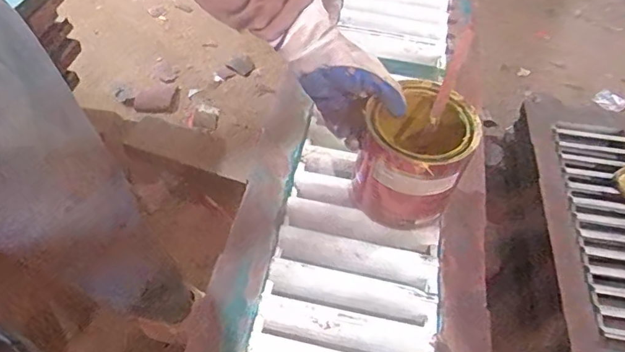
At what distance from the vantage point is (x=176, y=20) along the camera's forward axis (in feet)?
5.591

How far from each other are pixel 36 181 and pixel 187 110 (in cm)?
87.0

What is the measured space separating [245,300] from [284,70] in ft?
3.663

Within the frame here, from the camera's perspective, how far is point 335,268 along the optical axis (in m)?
0.509

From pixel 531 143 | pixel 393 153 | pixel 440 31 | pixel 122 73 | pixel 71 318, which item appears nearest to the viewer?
pixel 393 153

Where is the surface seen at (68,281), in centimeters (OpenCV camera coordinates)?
(-50.3, 21.8, 100.0)

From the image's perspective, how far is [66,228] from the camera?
0.613 m

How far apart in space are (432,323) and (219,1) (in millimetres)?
364

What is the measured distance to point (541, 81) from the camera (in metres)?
1.615

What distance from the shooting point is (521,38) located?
1677 mm

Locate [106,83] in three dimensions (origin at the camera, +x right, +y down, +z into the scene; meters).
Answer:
(-0.621, -0.277, 1.454)

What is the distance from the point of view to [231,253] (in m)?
0.514

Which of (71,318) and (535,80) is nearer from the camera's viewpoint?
(71,318)

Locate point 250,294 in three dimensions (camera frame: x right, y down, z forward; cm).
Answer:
(-6.2, 11.8, 48.5)

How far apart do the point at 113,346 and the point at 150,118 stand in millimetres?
636

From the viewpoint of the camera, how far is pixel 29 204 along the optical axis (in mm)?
568

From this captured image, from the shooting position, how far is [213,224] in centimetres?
117.6

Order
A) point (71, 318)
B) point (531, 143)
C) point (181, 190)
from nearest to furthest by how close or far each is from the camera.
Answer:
point (71, 318) → point (531, 143) → point (181, 190)

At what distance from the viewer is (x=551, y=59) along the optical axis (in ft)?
5.291

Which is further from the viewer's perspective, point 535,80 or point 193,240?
point 535,80

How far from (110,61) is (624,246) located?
1.471 m

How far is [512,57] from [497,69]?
0.061m
